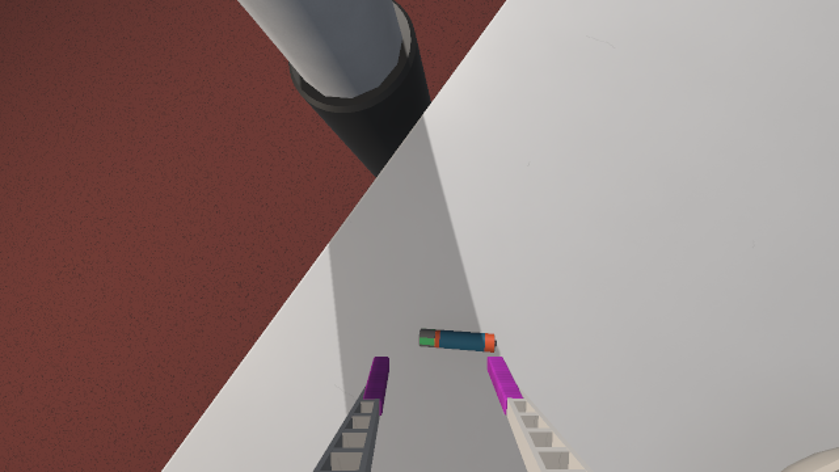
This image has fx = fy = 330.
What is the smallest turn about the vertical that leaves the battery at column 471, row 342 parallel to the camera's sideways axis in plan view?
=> Approx. 3°.
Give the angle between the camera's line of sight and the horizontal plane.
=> Approx. 78°.
